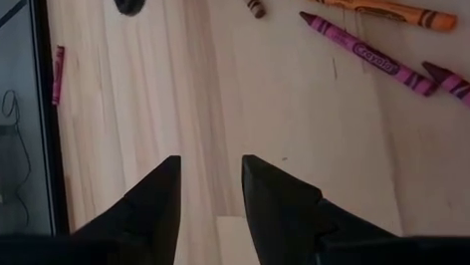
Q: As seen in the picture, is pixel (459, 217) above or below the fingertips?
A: Below.
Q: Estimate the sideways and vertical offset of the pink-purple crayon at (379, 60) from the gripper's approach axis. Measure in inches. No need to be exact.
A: 4 in right and 1 in up.
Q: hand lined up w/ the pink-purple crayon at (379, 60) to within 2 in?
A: No.
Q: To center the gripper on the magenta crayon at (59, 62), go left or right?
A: Left.
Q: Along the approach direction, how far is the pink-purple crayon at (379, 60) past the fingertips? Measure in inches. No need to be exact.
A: 4 in.
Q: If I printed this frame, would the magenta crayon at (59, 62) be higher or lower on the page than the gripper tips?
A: Higher.
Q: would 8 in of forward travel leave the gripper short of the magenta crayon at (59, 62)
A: Yes.
